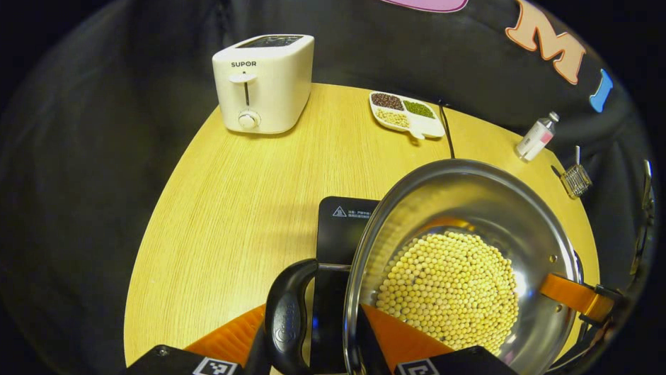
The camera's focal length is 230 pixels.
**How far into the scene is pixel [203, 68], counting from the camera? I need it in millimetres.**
Somewhere near 398 millimetres.

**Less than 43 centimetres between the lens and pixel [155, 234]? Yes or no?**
yes

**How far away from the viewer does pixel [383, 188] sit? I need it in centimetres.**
30.4 centimetres or so.

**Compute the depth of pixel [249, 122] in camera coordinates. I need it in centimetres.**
The depth is 29.6 centimetres.

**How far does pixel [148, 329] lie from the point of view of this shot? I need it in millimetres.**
Depth: 128 millimetres.

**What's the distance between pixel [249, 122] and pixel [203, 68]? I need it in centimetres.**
Close to 30.0 centimetres.

